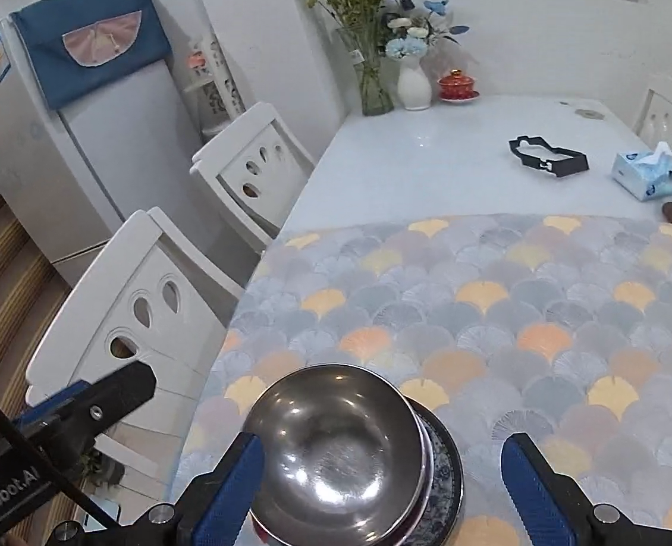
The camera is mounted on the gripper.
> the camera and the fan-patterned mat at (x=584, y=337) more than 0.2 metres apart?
yes
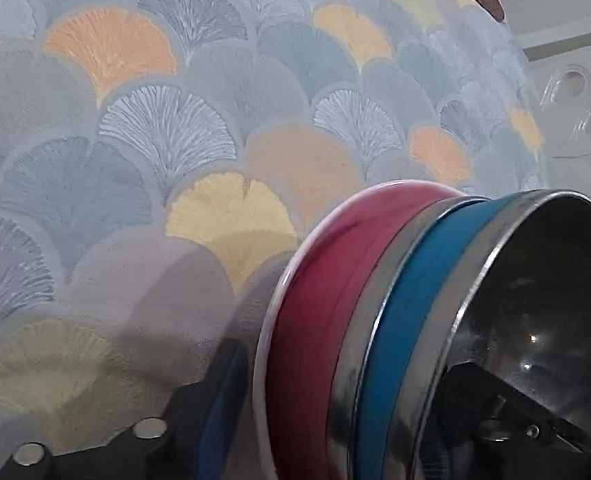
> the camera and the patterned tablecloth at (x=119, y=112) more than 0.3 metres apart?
no
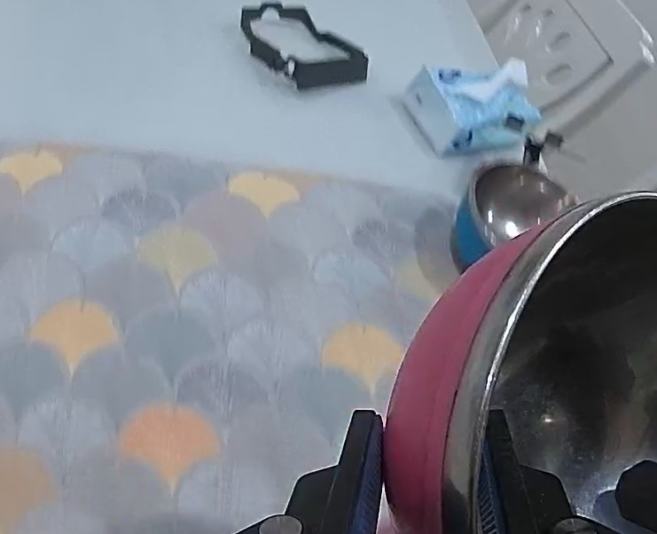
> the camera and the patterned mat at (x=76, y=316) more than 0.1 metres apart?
yes
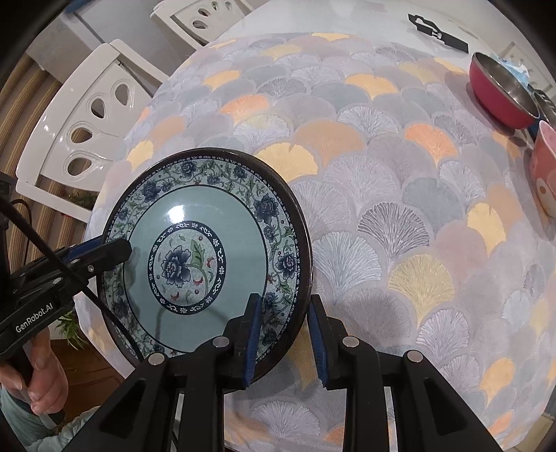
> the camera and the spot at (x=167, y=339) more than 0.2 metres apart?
no
